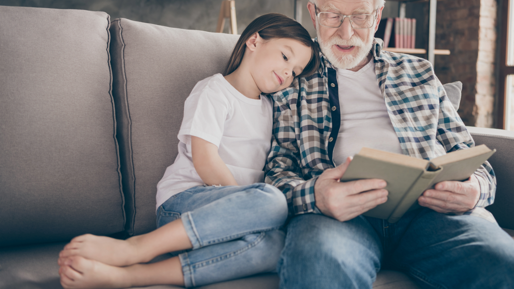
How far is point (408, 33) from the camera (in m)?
3.170
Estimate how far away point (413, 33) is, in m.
3.195
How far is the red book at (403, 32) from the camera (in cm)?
314.5
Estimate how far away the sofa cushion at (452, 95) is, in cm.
151.4
